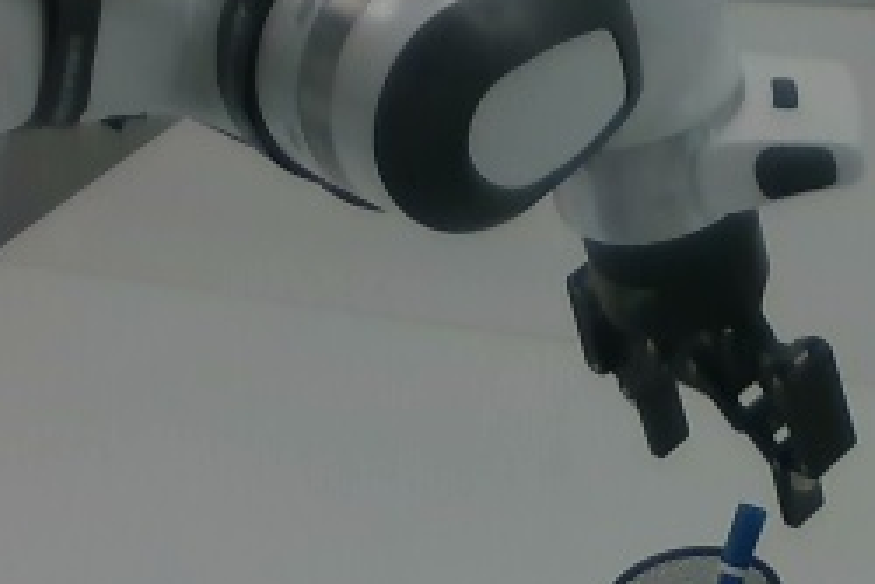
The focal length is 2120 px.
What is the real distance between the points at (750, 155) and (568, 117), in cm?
10.1
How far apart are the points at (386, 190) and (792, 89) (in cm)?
19.0
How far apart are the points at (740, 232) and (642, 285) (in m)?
0.046
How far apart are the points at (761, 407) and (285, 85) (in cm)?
26.5
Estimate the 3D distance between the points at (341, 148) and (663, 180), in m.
0.138
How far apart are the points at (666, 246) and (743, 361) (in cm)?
6.7
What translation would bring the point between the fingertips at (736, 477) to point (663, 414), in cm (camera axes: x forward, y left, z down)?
1.1, 3.4, -3.0
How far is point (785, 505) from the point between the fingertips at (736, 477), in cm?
4.9
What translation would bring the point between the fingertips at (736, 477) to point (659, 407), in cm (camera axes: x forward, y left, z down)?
0.8, 3.6, -3.3
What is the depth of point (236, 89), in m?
0.788
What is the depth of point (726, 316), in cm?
88.5
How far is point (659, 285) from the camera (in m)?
0.869
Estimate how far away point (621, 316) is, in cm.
89.2
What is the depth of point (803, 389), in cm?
88.6
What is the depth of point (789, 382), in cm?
87.9
